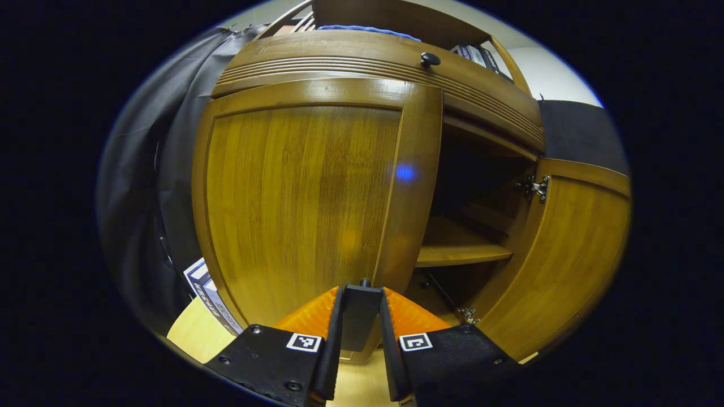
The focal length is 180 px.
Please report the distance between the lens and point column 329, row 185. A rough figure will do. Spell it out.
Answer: one hundred thirty-nine millimetres
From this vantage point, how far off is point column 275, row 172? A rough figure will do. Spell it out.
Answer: one hundred thirty-eight millimetres
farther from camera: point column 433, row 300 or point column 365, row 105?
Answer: point column 433, row 300
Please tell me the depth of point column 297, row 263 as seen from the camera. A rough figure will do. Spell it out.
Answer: one hundred fifty-nine millimetres
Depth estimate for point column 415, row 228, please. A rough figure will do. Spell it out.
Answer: one hundred thirty-nine millimetres
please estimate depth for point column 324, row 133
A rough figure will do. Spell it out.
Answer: one hundred twenty-nine millimetres
